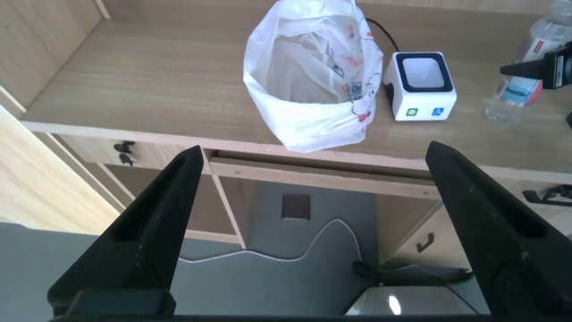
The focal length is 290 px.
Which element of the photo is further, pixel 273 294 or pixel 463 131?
pixel 273 294

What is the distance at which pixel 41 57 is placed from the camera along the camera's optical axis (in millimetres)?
537

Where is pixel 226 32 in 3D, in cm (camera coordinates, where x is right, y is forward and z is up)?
(-12.9, 64.6, 29.9)

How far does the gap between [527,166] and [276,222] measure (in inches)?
32.21

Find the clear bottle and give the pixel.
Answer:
(512,94)

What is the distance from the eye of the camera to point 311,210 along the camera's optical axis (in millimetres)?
1159

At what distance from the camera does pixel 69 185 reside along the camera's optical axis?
717 mm

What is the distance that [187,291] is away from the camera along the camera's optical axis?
1.007 metres

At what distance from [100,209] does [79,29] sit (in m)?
0.471

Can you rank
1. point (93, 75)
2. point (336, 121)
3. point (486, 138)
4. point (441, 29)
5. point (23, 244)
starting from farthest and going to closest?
point (23, 244), point (441, 29), point (93, 75), point (486, 138), point (336, 121)

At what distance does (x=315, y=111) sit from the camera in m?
0.391

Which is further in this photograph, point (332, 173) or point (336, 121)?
point (332, 173)

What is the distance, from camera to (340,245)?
1087 mm

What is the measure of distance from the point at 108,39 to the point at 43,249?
0.900 m

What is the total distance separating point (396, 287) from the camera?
2.770 feet

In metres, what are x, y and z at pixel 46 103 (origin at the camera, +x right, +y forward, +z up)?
(-0.430, 0.528, 0.118)

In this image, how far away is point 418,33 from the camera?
65.2cm

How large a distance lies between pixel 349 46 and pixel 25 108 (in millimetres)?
601
